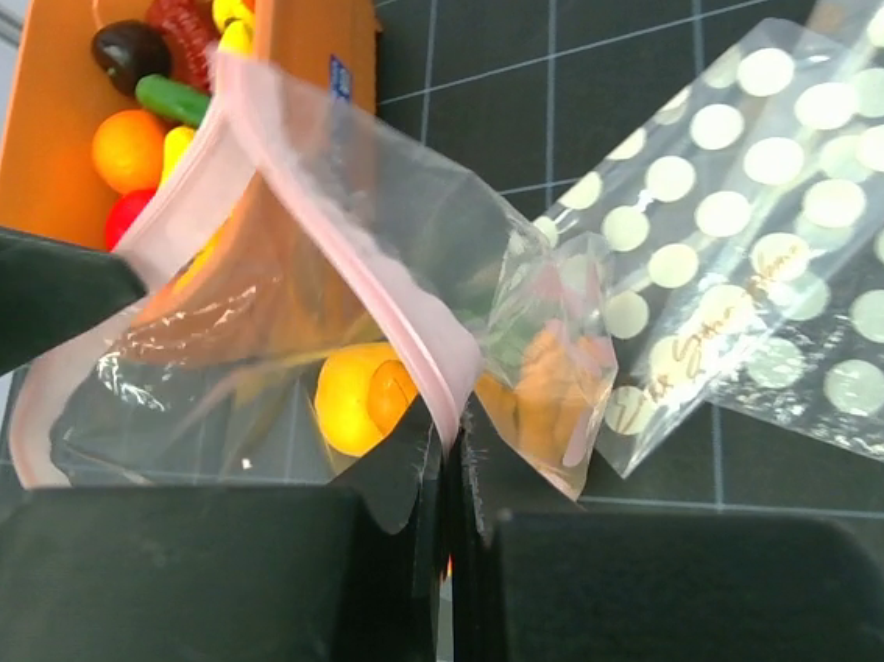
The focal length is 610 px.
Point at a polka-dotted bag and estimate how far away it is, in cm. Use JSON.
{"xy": [730, 207], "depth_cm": 36.3}
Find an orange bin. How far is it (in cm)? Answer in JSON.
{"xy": [315, 10], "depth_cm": 42.3}
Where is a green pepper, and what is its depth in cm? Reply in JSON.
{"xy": [169, 98], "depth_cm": 49.7}
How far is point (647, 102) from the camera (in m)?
0.417
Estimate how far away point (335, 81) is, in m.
0.442
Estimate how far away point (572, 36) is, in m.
0.456
